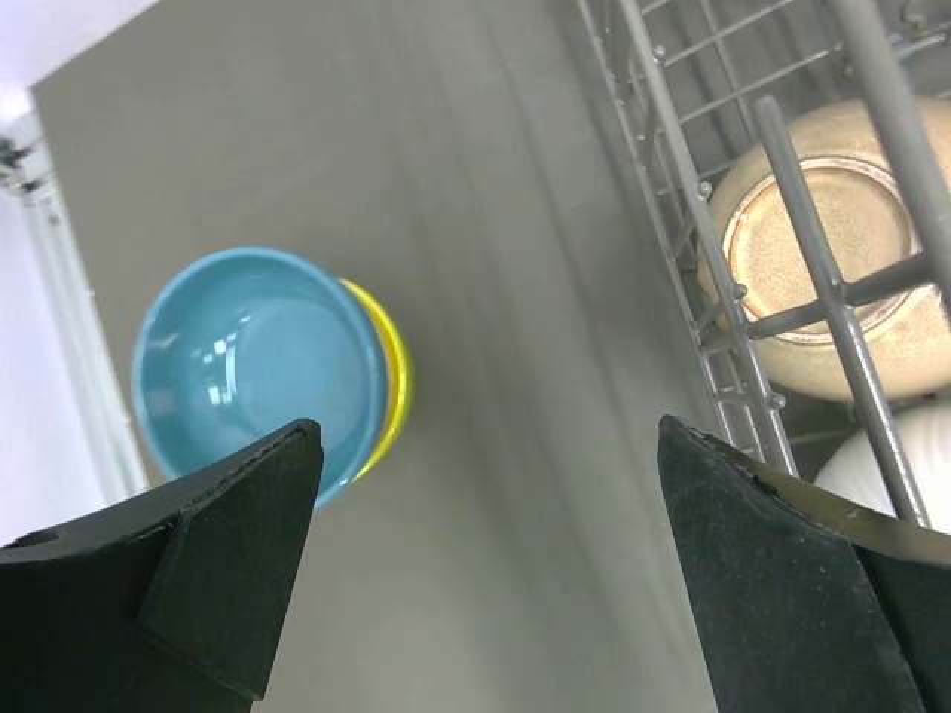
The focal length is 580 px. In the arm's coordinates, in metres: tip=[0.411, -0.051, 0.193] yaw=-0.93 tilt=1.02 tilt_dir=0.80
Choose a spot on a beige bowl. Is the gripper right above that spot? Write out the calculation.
Beige bowl: at (864, 214)
Where the gripper would land: (571, 432)
Gap right in the image ≈ 0.110 m
Gap up in the image ≈ 0.069 m
Image right, in the arm's axes = (cos(yaw), sin(yaw)) = (cos(-0.93), sin(-0.93)) = (0.598, -0.802)
Image up, in the arm's axes = (-sin(yaw), cos(yaw)) = (0.802, 0.598)
Move = gap right × image right + gap up × image up = 0.110 × (0.598, -0.802) + 0.069 × (0.802, 0.598) = (0.121, -0.047) m
Target = tip + move = (0.411, -0.051) + (0.121, -0.047) = (0.532, -0.098) m
Distance to move = √(0.121² + (-0.047)²) = 0.130 m
Lined up (within 0.02 m)? 0.130 ≥ 0.02, so no
